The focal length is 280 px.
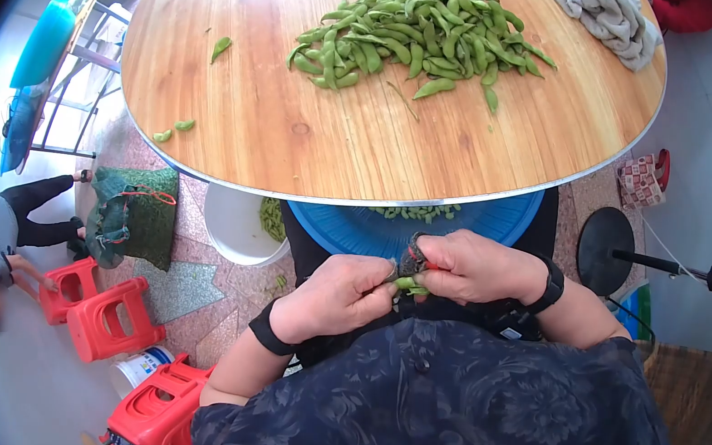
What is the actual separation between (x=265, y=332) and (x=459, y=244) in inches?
8.15

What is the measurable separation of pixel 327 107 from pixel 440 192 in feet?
0.459

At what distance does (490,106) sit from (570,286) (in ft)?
0.681

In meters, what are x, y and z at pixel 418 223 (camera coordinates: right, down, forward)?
(0.116, 0.002, 0.510)

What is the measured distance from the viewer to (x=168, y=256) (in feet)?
3.912

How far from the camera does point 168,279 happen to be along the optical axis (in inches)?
47.18

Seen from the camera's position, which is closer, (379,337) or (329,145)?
(379,337)

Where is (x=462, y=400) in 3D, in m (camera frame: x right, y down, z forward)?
(0.076, 0.127, 0.159)

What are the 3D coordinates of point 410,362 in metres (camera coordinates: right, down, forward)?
(0.042, 0.109, 0.195)

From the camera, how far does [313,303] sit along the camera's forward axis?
0.810ft

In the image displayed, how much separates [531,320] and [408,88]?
0.279 m

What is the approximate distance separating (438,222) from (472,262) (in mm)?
283

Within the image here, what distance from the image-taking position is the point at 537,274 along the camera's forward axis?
0.224 metres

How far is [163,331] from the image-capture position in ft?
4.029

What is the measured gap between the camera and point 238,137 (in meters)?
0.284

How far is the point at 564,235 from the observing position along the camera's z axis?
2.877 feet

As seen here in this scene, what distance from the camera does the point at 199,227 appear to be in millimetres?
1157

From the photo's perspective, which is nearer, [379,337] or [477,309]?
[379,337]

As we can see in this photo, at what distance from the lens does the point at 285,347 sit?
0.261 meters

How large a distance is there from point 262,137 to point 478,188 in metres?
0.227
